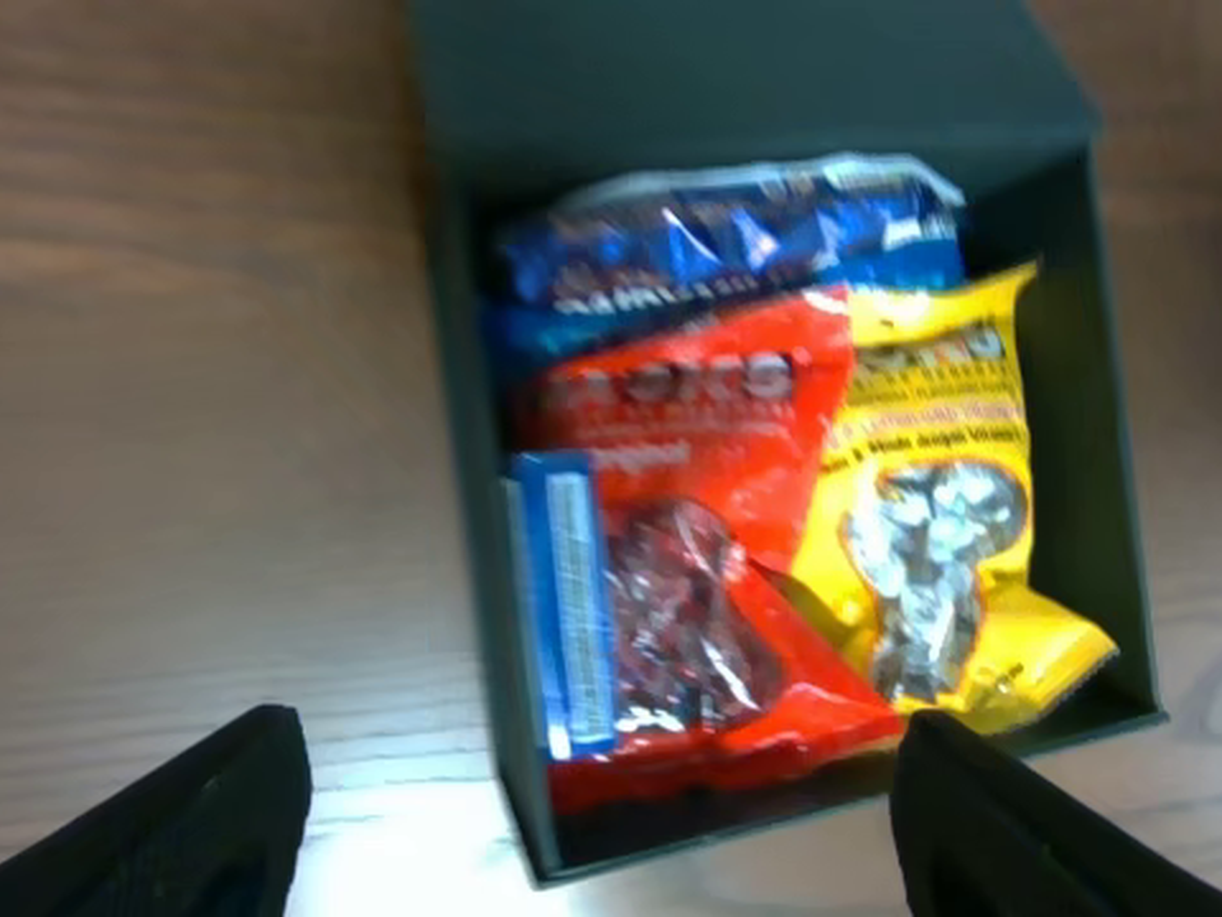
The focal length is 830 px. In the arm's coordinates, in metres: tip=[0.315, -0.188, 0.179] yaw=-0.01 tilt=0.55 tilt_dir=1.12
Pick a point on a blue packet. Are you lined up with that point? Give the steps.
Blue packet: at (556, 531)
Where the gripper would land: (446, 575)
Gap right in the picture: about 0.020 m
Gap up in the picture: about 0.019 m
Picture right, in the arm's axes = (cos(yaw), sin(yaw)) = (cos(-0.01), sin(-0.01)) = (1.000, -0.010)
Picture up, in the arm's axes = (-sin(yaw), cos(yaw)) = (0.010, 1.000)
Move = gap right * picture right + gap up * picture up = 0.020 * (1.000, -0.010) + 0.019 * (0.010, 1.000) = (0.020, 0.019) m
Target = tip + move = (0.315, -0.188) + (0.020, 0.019) = (0.335, -0.169) m
Length of the move = sqrt(0.020^2 + 0.019^2) = 0.028 m
Lined up (within 0.02 m)? 0.028 >= 0.02, so no
